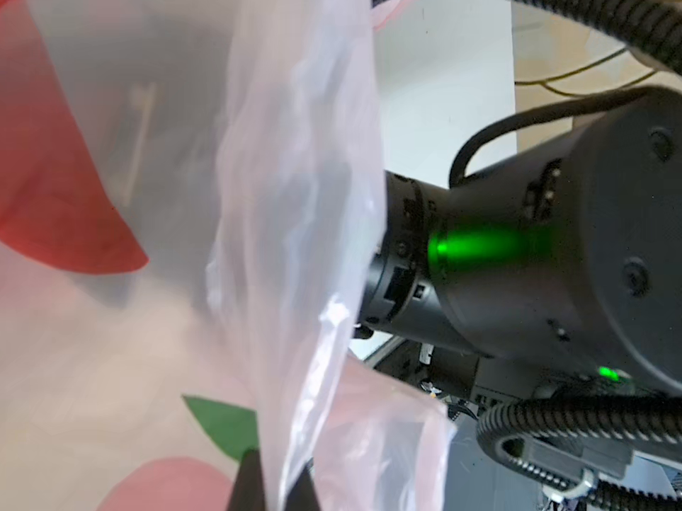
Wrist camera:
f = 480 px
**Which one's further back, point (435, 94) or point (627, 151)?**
Point (435, 94).

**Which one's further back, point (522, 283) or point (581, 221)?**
Point (522, 283).

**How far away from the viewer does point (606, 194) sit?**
Approx. 4.5 in.

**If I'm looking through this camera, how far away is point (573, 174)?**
Approx. 4.7 in.

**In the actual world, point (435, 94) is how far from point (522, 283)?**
Approx. 16.2 in.

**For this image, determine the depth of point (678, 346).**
Approx. 4.4 in.

